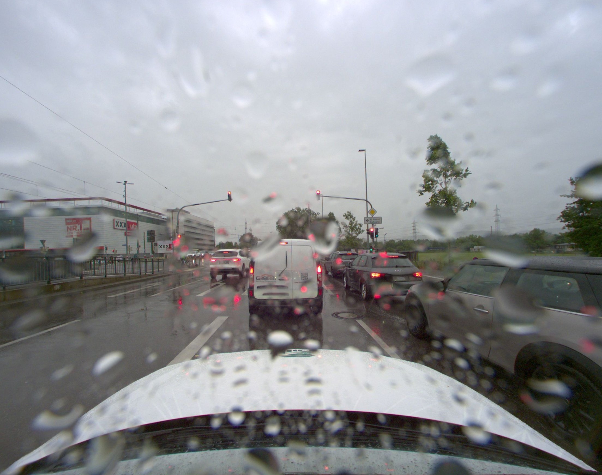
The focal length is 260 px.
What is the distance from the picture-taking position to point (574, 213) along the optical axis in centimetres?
3138

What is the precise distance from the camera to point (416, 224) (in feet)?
73.9

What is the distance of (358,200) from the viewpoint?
927 inches

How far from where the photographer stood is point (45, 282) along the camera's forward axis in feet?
30.0

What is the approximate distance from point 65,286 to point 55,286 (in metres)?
0.36

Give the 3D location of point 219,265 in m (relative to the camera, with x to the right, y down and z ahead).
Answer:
(-4.43, 1.51, 14.11)

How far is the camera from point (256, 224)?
5874mm

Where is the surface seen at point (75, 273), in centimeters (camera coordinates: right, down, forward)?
(-893, 141, 999)

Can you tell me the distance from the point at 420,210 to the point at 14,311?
23.7 meters

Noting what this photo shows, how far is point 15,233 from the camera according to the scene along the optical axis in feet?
59.6

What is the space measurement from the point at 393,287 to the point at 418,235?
1682 cm

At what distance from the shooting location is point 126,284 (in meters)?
12.1

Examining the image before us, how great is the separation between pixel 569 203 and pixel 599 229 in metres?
4.19

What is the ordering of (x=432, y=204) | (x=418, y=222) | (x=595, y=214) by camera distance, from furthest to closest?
(x=595, y=214)
(x=418, y=222)
(x=432, y=204)

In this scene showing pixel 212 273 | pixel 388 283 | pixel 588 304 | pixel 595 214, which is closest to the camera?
pixel 588 304

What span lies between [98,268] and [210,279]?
5.01 m

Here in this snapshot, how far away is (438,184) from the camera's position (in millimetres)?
17106

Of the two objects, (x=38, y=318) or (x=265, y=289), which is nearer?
(x=265, y=289)

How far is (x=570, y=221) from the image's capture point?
3212 cm

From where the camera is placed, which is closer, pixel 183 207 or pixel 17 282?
pixel 17 282

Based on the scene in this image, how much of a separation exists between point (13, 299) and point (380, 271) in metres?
10.8

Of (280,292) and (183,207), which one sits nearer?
(280,292)

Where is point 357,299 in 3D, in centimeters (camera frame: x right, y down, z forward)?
(166, 182, 780)
